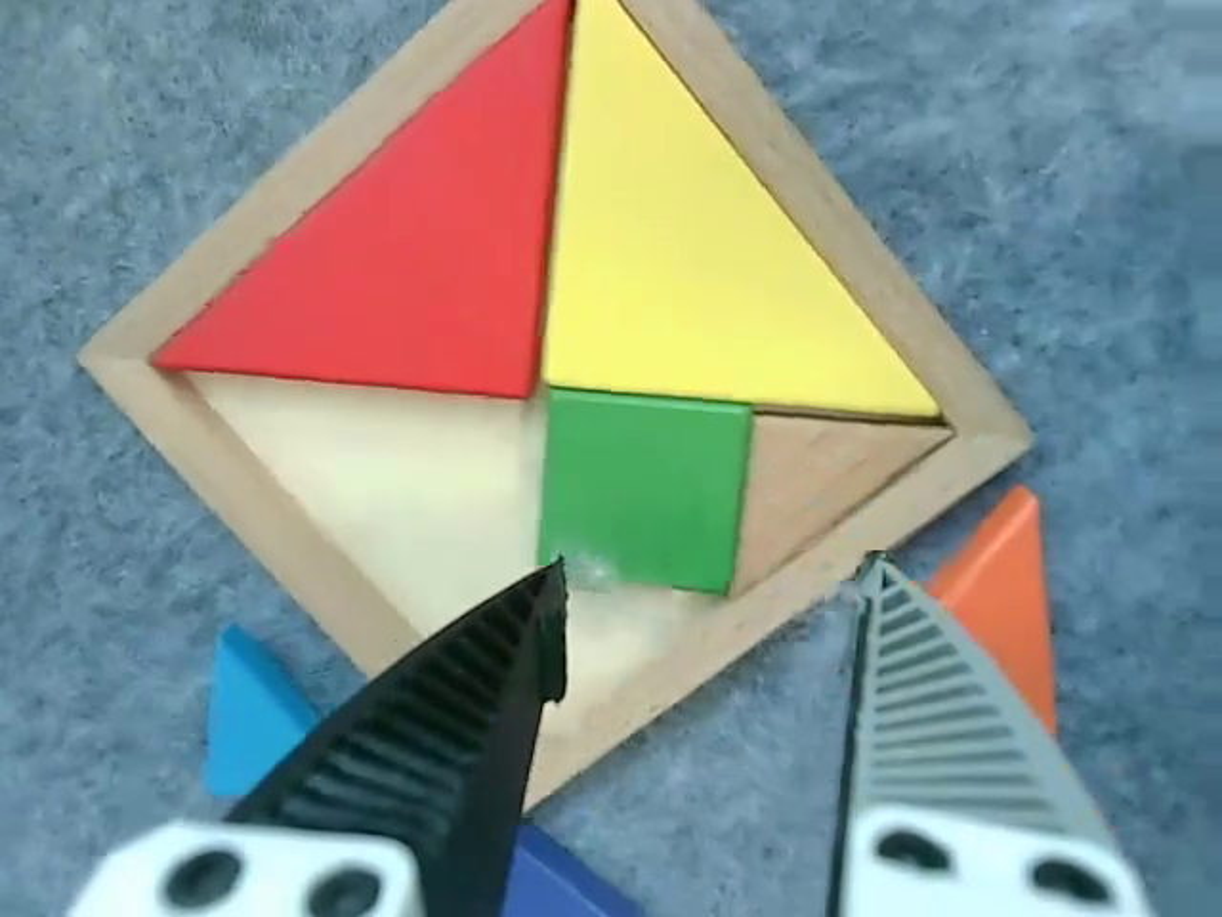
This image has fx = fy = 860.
position of the green square wrt camera, x right, y down, z forward, units inches?
Answer:
[0.2, 0.1, 5.8]
